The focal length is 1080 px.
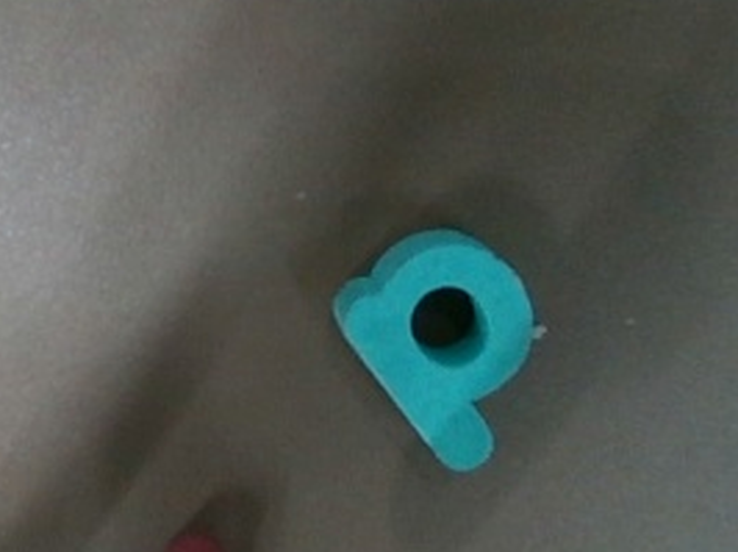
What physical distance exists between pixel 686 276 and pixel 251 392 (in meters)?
0.067

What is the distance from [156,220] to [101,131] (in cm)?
1.5

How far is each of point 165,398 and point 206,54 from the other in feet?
0.164

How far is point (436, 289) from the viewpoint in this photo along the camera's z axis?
0.520 feet

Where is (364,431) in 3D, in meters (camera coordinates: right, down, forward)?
(-0.001, 0.023, 0.163)

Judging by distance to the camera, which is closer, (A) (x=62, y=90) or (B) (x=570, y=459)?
(A) (x=62, y=90)

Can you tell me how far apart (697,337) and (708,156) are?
27 mm

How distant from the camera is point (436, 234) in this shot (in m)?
0.155

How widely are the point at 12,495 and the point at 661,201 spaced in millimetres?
105

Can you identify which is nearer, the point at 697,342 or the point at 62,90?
the point at 62,90

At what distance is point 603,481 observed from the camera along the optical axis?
0.173m

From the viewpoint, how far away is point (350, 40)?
150 mm

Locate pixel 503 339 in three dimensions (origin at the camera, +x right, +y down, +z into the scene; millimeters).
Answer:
(19, 9, 156)

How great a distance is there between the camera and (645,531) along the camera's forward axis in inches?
6.96

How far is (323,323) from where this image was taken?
15.8cm

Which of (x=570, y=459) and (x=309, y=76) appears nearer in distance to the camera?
(x=309, y=76)

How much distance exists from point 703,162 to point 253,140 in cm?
6.6

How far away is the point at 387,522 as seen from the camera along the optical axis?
0.167 meters

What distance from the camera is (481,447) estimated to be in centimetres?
16.0

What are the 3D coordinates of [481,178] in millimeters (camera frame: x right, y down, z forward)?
(16, -14, 158)

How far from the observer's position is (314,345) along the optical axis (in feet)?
0.520
